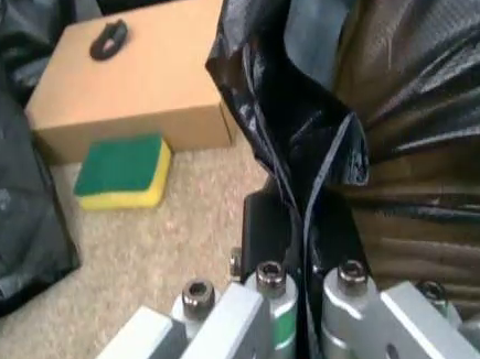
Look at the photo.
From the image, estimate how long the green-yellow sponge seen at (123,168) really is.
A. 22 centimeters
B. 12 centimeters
B

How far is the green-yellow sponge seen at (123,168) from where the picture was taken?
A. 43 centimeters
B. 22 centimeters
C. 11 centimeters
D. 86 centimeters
A

